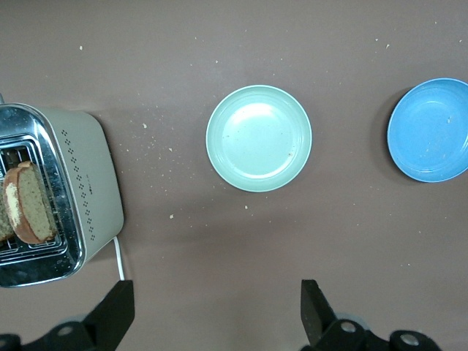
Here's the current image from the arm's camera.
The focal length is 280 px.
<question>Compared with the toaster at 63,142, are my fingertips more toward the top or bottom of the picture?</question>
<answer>Bottom.</answer>
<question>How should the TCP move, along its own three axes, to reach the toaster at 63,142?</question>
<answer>23 cm to the left, 9 cm up, 23 cm forward.</answer>
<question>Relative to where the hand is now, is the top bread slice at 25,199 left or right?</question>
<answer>Left.</answer>
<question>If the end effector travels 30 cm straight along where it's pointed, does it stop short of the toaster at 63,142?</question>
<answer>No.</answer>
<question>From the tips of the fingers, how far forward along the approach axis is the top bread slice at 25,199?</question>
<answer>18 cm.</answer>
